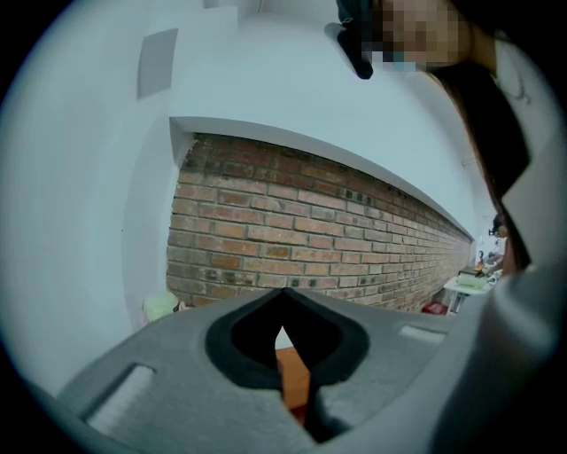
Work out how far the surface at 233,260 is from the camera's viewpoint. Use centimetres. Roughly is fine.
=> 46 cm
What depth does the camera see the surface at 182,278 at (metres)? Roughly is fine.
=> 0.41 m
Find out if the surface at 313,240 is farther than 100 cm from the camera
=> no
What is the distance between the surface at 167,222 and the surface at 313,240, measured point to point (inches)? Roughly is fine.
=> 22 in
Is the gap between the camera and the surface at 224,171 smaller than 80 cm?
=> yes
